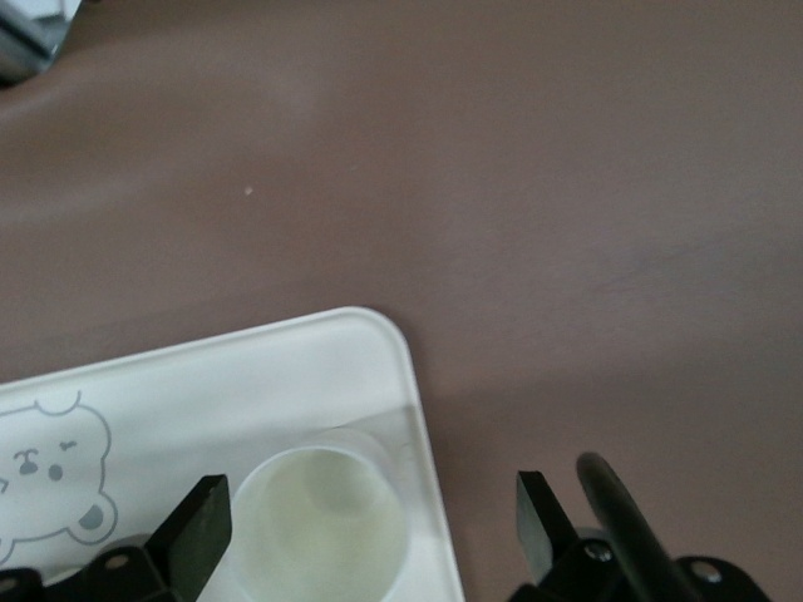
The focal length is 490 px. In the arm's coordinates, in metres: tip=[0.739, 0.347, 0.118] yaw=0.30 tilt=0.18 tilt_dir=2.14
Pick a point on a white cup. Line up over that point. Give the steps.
White cup: pixel (319, 517)
Going straight down, the gripper lands at: (393, 417)
Offset right in the image: about -0.042 m
Offset up in the image: about -0.056 m
Image right, in the arm's axes = (cos(yaw), sin(yaw)) = (cos(0.30), sin(0.30)) = (0.955, 0.296)
Image up, in the arm's axes = (-sin(yaw), cos(yaw)) = (-0.296, 0.955)
Move = offset right * image right + offset up * image up = -0.042 * (0.955, 0.296) + (-0.056) * (-0.296, 0.955) = (-0.024, -0.066) m
New position = tip + move = (0.739, 0.347) + (-0.024, -0.066) = (0.715, 0.281) m
Distance to move = sqrt((-0.024)^2 + (-0.066)^2) = 0.070 m
Lined up already (within 0.02 m)? 0.070 >= 0.02, so no
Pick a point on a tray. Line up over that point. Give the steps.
Tray: pixel (107, 442)
Going straight down, the gripper lands at: (393, 417)
Offset right in the image: about -0.171 m
Offset up in the image: about -0.014 m
Image right, in the arm's axes = (cos(yaw), sin(yaw)) = (cos(0.30), sin(0.30)) = (0.955, 0.296)
Image up, in the arm's axes = (-sin(yaw), cos(yaw)) = (-0.296, 0.955)
Move = offset right * image right + offset up * image up = -0.171 * (0.955, 0.296) + (-0.014) * (-0.296, 0.955) = (-0.159, -0.064) m
New position = tip + move = (0.739, 0.347) + (-0.159, -0.064) = (0.580, 0.283) m
Distance to move = sqrt((-0.159)^2 + (-0.064)^2) = 0.171 m
Lined up already (within 0.02 m)? 0.171 >= 0.02, so no
